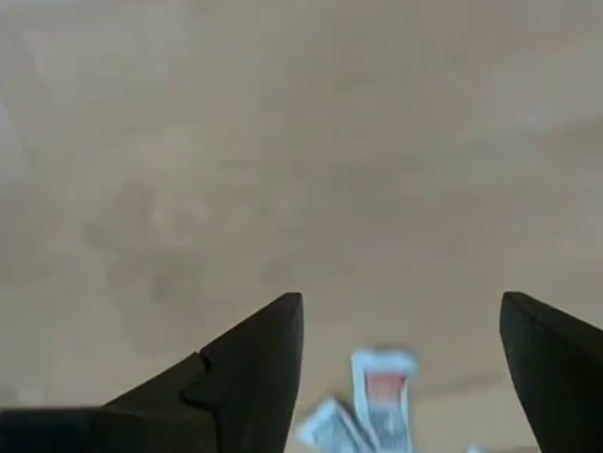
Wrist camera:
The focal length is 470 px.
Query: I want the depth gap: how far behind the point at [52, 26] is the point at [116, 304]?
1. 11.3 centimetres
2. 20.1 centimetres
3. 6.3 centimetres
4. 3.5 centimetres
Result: 4. 3.5 centimetres
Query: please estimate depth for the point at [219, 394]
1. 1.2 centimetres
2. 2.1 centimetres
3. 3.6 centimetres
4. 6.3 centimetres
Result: 4. 6.3 centimetres
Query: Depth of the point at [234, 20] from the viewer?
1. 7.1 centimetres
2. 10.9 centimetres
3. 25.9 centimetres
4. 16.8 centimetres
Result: 4. 16.8 centimetres
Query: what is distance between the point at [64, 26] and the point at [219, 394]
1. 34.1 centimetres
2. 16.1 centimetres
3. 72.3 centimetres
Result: 2. 16.1 centimetres
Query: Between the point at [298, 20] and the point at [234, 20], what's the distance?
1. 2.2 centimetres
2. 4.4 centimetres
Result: 1. 2.2 centimetres
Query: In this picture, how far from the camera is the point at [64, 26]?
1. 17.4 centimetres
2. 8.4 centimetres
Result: 1. 17.4 centimetres
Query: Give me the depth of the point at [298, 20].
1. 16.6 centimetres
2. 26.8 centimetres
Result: 1. 16.6 centimetres
